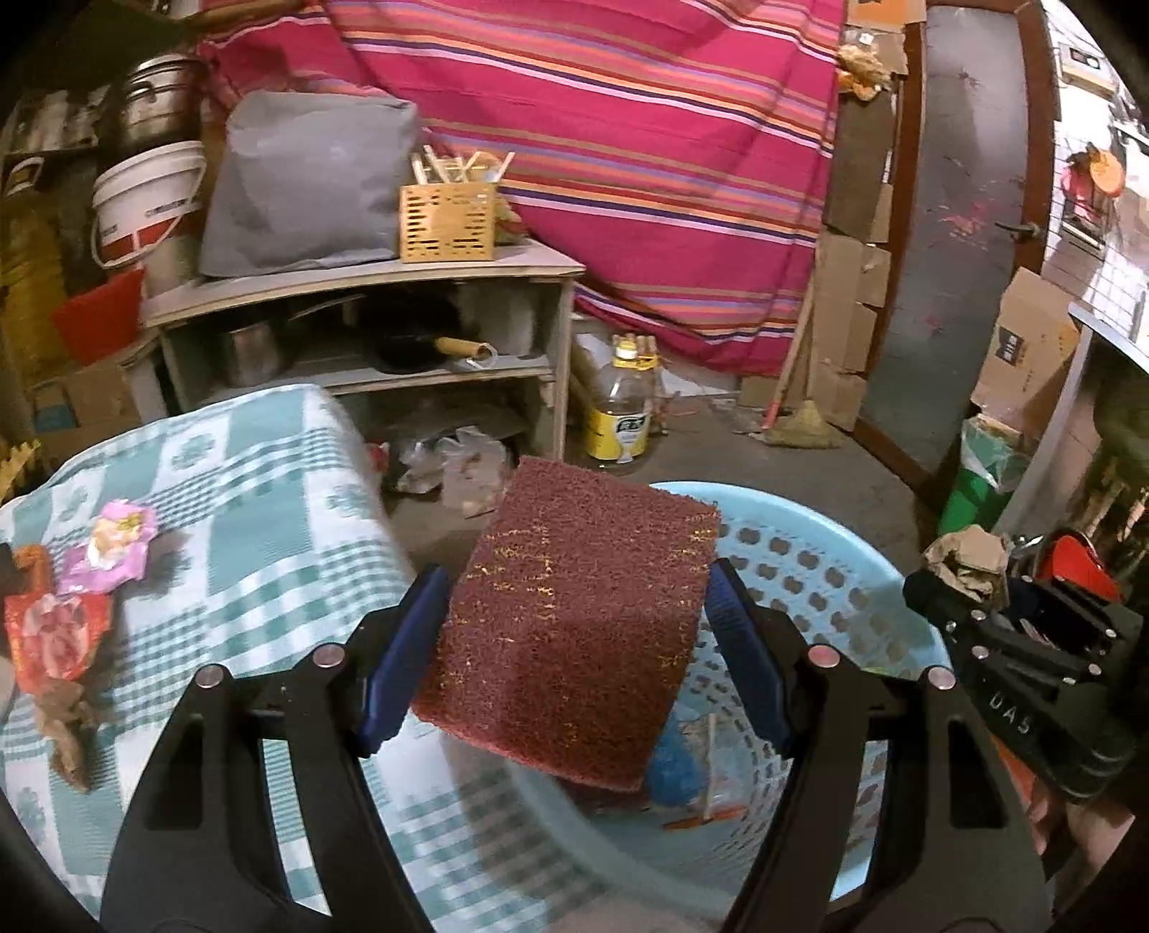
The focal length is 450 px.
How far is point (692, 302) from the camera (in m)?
1.200
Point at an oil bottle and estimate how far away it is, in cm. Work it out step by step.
Pixel: (616, 435)
Endpoints: (593, 396), (653, 405)
Apparent size = sqrt((653 - 593)^2 + (405 - 396)^2) = 61 px
Real size ≈ 15.5 cm
Distance from the camera = focal length * real size / apparent size = 450 * 15.5 / 61 = 114.3 cm
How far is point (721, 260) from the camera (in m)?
1.145
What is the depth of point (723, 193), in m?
1.021
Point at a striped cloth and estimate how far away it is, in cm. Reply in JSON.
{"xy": [668, 130], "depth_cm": 88.4}
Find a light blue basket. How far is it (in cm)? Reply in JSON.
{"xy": [808, 568], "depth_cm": 26.9}
